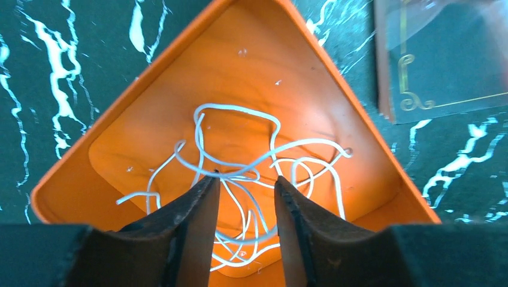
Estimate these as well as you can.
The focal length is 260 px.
Which sideways direction, right or left, would not bring the gripper nearer to the book located at <441, 37> as the camera sees it? -> Left.
If someone slid the book located at <441, 37> farther out on the gripper's same side, would it move left or right as seen by the camera? -> Right.
